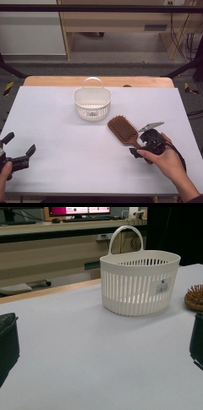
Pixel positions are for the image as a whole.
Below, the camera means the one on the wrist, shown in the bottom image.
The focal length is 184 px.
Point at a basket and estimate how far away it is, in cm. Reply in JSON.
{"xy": [139, 283], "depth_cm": 31.7}
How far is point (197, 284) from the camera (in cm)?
49.8
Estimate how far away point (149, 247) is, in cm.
152.6
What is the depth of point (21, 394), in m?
0.208
